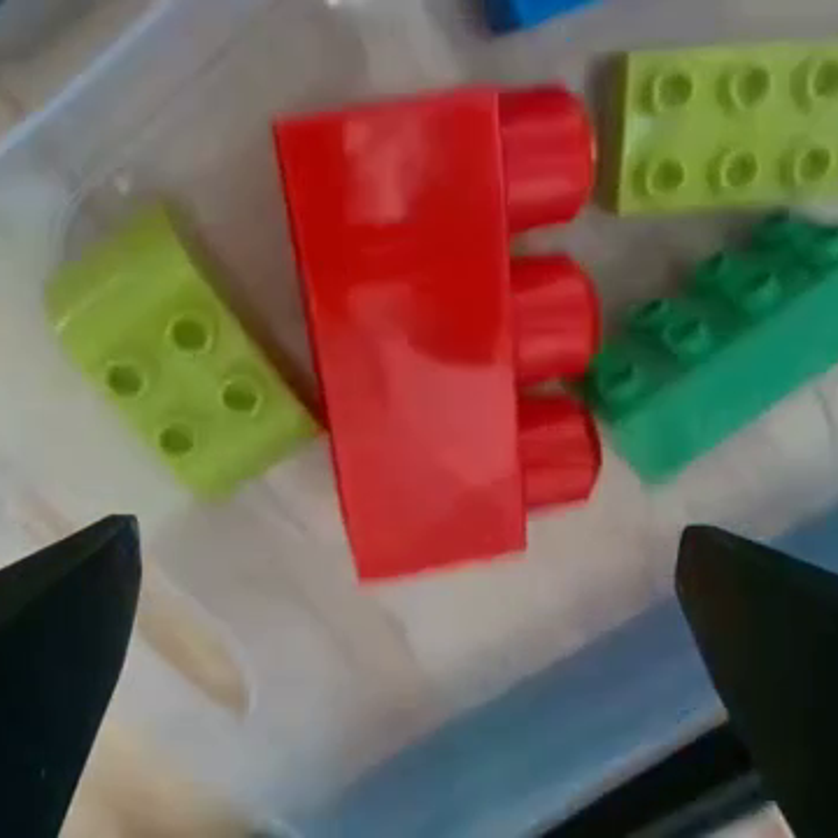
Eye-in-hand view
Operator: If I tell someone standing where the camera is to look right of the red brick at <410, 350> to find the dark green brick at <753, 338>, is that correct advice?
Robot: yes
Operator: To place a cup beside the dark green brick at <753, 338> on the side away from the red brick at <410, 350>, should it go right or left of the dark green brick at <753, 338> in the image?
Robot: right
